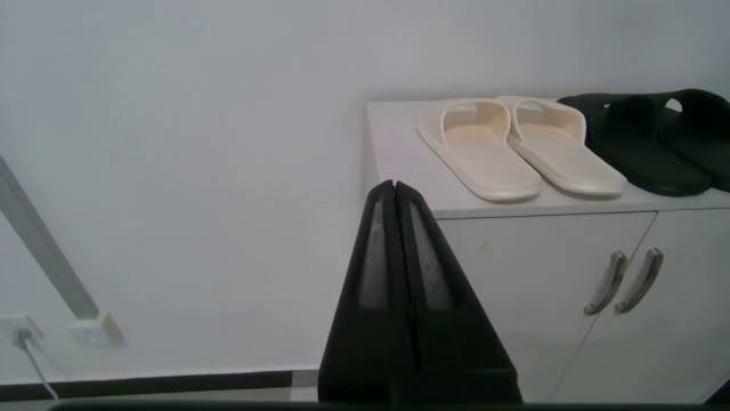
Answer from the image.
Weighing the cabinet @ 398,148 against pixel 228,333 for camera distance, the nearer is the cabinet @ 398,148.
In this image, the depth of pixel 686,178 is roughly 34 cm.
The vector from pixel 508,201 to the cabinet @ 398,148 has a length of 13 cm.
